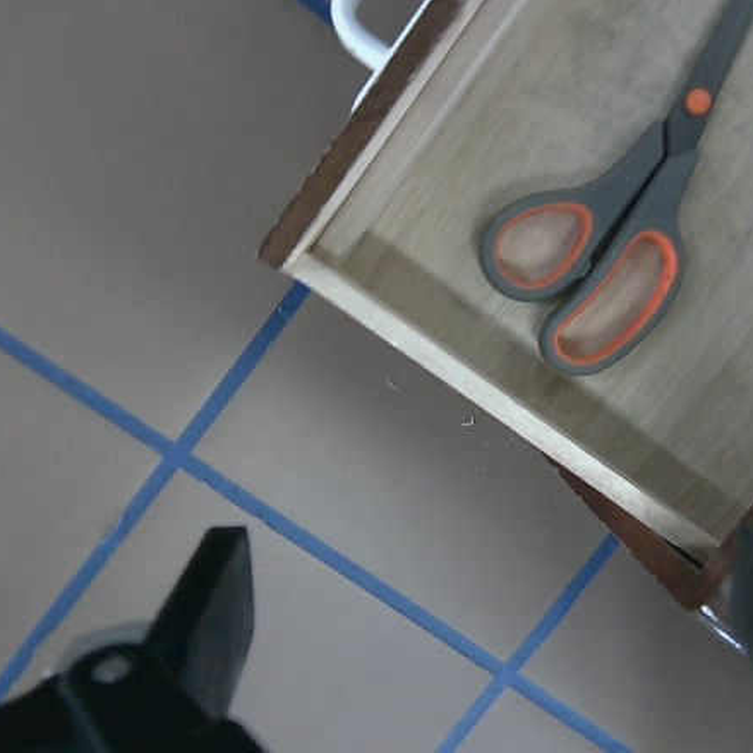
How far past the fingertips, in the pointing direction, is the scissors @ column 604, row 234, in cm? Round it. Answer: 17 cm
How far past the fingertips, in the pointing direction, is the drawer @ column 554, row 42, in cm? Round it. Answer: 19 cm
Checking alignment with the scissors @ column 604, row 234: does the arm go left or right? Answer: Right
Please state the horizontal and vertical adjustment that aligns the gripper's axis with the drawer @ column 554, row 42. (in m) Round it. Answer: Right by 0.03 m; up by 0.12 m
